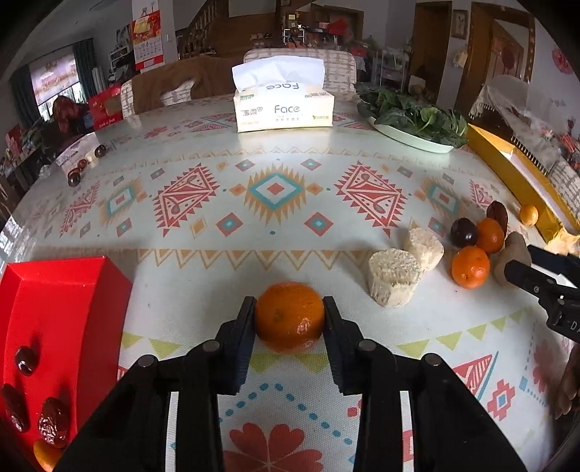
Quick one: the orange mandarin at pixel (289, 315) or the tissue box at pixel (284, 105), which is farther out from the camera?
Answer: tissue box
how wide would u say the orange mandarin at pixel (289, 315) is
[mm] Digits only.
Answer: 32
